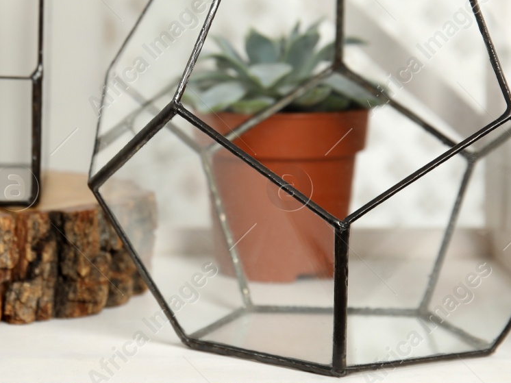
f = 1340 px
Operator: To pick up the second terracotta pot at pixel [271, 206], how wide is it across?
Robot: ~7.2 centimetres
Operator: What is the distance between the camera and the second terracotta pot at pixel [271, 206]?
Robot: ~52.8 centimetres
